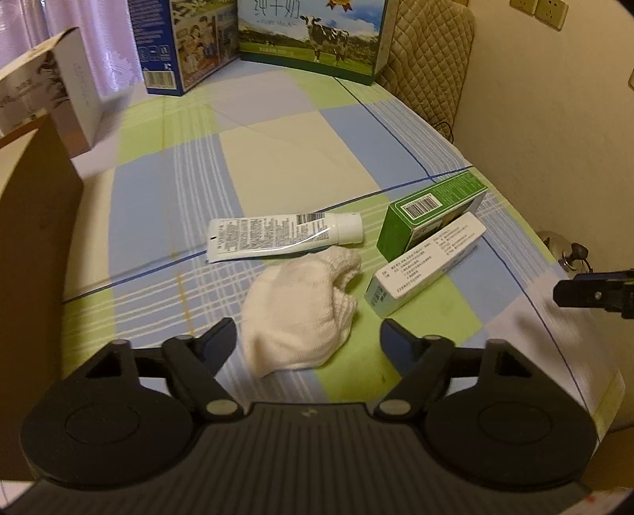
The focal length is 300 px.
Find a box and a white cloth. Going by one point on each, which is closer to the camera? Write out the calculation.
Box: pixel (186, 40), depth ~ 34.8 cm
White cloth: pixel (298, 311), depth ~ 18.1 cm
Comparison: 18.1 < 34.8
Closer: white cloth
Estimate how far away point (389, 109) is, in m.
0.41
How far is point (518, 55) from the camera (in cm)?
51.2
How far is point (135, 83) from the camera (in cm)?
45.0
